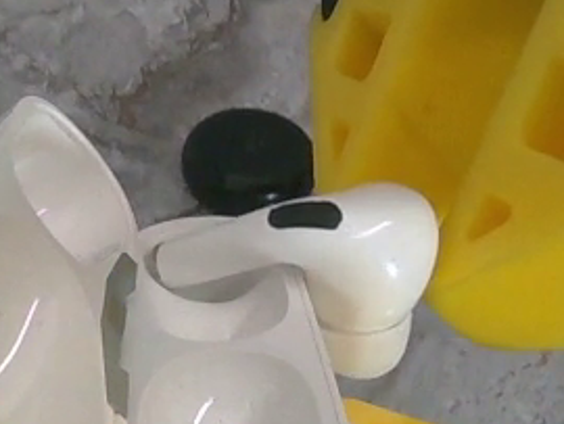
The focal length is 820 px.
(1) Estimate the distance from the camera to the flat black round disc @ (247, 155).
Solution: 29.4cm
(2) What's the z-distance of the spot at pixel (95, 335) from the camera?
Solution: 7.1cm
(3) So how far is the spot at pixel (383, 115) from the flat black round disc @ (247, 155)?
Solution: 19.6cm
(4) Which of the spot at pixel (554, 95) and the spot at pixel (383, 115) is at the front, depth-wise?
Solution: the spot at pixel (554, 95)
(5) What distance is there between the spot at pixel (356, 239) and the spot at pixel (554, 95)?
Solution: 2.3cm
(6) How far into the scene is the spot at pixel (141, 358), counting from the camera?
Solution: 7.2cm
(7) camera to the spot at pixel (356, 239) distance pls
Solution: 8.0cm
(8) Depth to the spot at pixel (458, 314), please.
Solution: 8.4cm
